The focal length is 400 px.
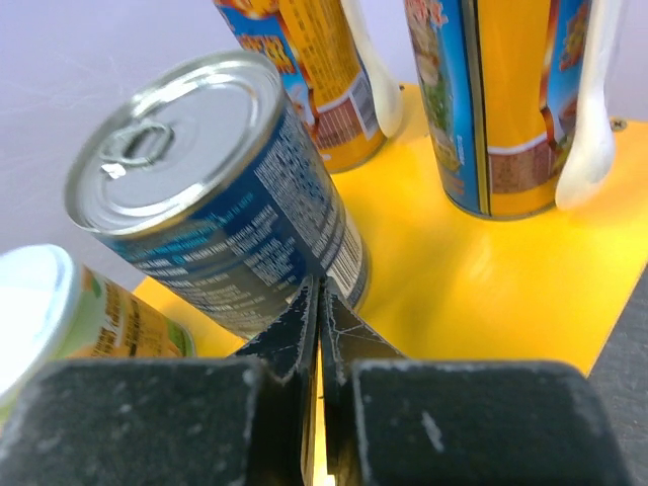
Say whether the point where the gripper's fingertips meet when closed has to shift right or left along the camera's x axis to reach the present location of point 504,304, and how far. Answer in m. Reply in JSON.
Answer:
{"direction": "right", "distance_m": 0.081}

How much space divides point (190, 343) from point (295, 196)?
12.7cm

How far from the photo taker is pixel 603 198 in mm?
181

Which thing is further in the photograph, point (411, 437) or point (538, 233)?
point (538, 233)

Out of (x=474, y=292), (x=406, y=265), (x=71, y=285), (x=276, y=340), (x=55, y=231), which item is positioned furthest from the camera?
(x=55, y=231)

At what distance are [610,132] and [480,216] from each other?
0.067 meters

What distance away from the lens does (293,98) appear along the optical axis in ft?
0.687

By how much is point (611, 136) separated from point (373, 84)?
0.116m

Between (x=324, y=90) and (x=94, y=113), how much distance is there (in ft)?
1.414

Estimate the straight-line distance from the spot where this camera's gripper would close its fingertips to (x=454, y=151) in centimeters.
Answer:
8.5

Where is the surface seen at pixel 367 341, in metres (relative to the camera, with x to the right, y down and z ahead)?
(0.009, 0.021, 0.086)

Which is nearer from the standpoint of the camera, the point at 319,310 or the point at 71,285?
the point at 319,310

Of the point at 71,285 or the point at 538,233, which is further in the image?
the point at 538,233

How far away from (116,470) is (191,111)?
126mm

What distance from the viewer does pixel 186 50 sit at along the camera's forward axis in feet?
1.843

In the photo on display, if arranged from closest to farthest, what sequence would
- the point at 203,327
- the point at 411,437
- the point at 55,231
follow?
1. the point at 411,437
2. the point at 203,327
3. the point at 55,231

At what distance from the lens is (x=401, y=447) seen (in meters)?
0.030

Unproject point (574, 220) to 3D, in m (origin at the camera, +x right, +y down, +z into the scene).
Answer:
(0.116, -0.011, 0.181)

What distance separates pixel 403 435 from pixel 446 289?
0.537 ft

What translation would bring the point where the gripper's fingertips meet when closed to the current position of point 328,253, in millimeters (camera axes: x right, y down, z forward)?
(4, -13, 9)

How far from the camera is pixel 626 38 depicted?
0.348 meters

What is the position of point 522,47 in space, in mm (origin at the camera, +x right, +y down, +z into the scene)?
(62, -61, 121)

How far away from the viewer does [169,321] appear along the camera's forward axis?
213mm

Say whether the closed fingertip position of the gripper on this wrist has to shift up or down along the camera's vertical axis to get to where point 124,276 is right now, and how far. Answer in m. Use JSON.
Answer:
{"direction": "down", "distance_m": 0.035}

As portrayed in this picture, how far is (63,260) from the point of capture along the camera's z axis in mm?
163

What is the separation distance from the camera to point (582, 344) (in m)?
0.152

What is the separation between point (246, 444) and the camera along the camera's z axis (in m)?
0.030
